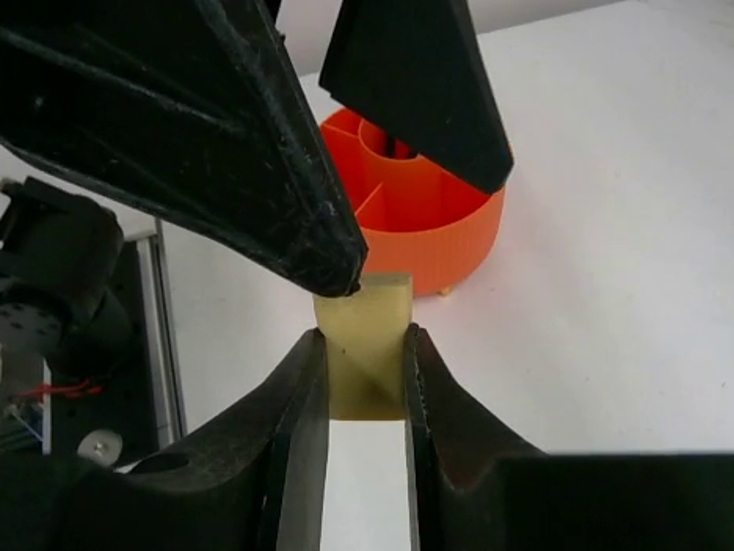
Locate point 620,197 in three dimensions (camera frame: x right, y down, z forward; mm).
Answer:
(218, -67, 522)

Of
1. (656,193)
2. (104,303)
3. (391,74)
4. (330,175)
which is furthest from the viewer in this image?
(656,193)

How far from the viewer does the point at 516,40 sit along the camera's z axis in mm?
665

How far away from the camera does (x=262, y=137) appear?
11.6 cm

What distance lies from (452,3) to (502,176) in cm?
5.5

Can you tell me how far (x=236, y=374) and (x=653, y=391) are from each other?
29.4 centimetres

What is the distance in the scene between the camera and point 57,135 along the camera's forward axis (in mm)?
132

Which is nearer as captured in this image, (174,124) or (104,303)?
(174,124)

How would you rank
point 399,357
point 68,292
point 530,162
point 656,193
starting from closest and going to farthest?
point 399,357 → point 68,292 → point 656,193 → point 530,162

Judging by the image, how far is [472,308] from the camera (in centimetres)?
47.0

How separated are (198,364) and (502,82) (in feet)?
1.332

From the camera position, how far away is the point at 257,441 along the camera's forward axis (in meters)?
0.082

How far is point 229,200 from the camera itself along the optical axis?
4.93 inches

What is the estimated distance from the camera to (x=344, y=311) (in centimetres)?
14.0

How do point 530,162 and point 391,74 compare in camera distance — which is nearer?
point 391,74

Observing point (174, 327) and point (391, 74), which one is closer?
point (391, 74)

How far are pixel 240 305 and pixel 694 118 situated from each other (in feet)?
1.479

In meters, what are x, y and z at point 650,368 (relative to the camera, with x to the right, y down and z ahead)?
(0.199, 0.065, 0.428)

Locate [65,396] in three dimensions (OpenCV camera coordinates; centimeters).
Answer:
(-21.5, 8.6, 45.1)

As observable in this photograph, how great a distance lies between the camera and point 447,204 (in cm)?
43.8

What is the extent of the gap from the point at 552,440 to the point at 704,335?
143 mm

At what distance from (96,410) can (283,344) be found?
0.137 meters

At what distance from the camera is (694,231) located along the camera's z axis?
19.41 inches
